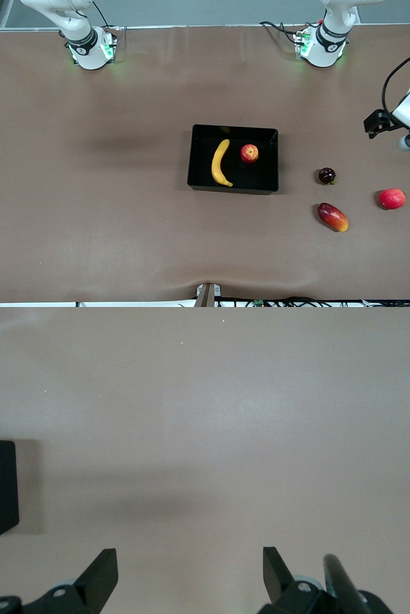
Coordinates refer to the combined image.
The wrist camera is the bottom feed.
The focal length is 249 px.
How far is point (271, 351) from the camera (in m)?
0.599
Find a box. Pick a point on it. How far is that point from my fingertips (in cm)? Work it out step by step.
Where the fingertips would meet: pixel (190, 551), depth ≈ 16.4 cm
Box: pixel (7, 487), depth ≈ 59.5 cm
Forward = object depth − fingertip depth = 59.5 − 16.4 = 43.1 cm
Right of the fingertips ≈ -47.2 cm
Down from the fingertips ≈ 0.2 cm
Straight-line distance = √(forward² + right² + down²) = √(43.1² + (-47.2)² + 0.2²) = 63.9 cm
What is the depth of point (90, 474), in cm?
63.6
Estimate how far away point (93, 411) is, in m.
0.616
